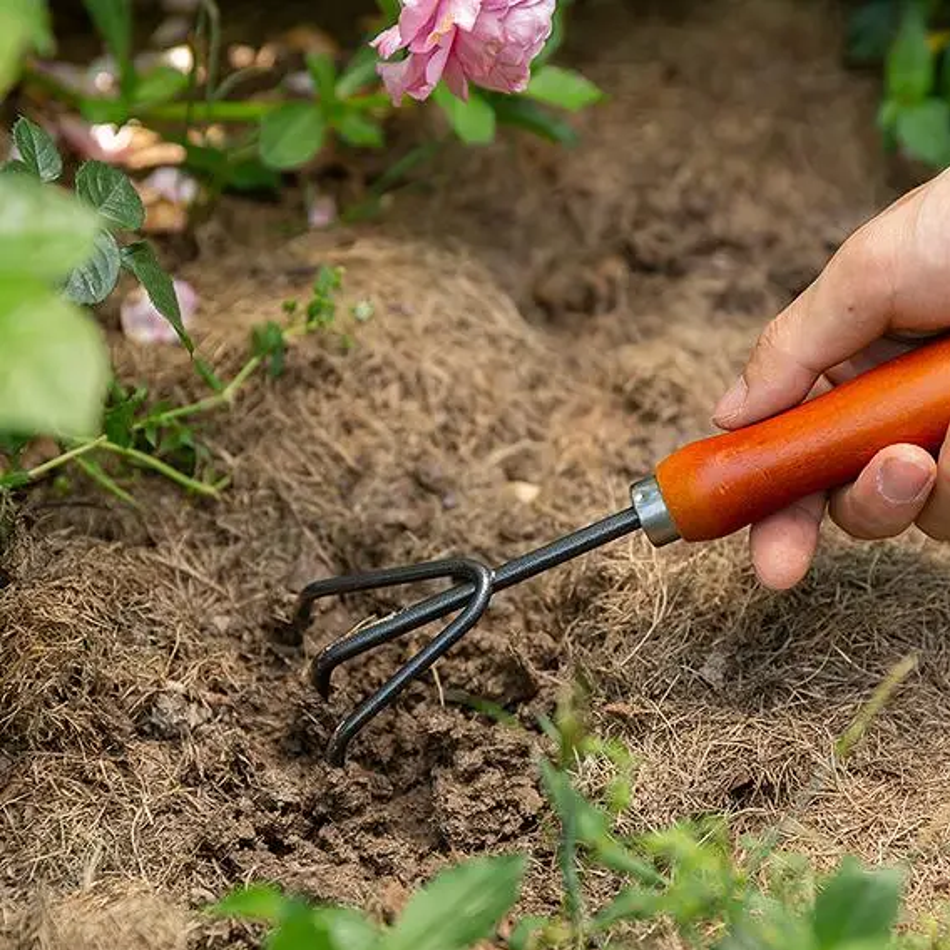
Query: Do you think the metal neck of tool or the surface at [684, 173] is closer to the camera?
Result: the metal neck of tool
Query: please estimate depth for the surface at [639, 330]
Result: 68.7 centimetres
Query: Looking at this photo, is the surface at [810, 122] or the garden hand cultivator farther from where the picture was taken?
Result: the surface at [810, 122]
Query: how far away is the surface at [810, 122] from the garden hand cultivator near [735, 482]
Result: 26.4 centimetres
